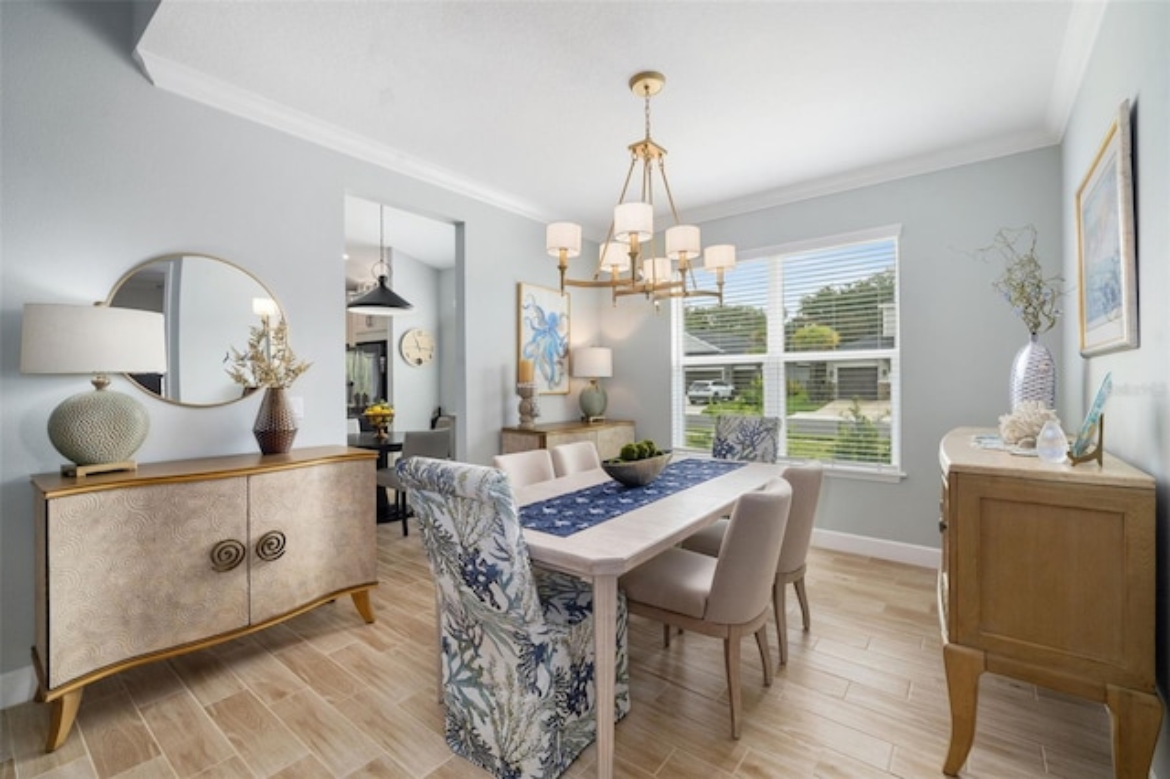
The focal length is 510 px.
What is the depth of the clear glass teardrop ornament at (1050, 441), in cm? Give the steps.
Endpoints: (1053, 418), (1053, 463)
Real span ≈ 14.1 cm
Span in the image = 463 - 418 = 45 px
Distance from the camera = focal length × real span / span in the image = 510 × 14.1 / 45 = 159.8 cm
